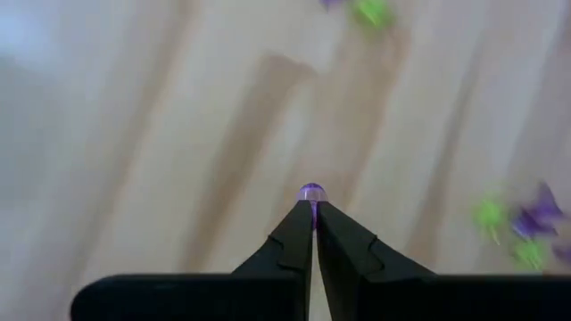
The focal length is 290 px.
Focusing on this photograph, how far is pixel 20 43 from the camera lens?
175 mm

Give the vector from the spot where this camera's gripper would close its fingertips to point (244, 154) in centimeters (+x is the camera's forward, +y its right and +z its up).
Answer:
(7.0, -3.7, 2.4)

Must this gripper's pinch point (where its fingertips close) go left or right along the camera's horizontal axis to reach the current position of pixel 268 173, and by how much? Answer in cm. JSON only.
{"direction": "left", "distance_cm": 2.2}

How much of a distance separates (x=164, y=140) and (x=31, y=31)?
0.345ft

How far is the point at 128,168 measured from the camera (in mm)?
177

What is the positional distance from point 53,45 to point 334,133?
182 millimetres

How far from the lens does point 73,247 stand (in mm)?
174

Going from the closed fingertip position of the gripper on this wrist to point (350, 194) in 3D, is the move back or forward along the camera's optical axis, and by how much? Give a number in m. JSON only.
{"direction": "forward", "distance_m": 0.072}

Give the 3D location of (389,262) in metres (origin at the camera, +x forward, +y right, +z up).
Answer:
(0.062, 0.022, -0.021)

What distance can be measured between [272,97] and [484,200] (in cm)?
15.2

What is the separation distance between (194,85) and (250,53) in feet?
0.13

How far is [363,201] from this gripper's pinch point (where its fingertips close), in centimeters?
8.2

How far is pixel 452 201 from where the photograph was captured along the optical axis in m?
0.18

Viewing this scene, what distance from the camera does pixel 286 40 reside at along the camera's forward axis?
182 mm

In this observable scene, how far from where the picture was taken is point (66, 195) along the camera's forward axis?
0.17m

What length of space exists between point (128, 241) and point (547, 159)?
27.3cm

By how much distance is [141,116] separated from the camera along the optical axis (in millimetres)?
178

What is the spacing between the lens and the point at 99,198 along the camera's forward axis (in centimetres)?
17.5

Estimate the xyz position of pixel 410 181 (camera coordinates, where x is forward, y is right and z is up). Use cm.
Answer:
(18.4, 7.8, -1.2)

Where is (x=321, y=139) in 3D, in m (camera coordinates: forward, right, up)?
(0.182, 0.021, 0.015)

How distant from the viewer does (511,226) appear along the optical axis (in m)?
0.18

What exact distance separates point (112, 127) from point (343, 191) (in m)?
0.15
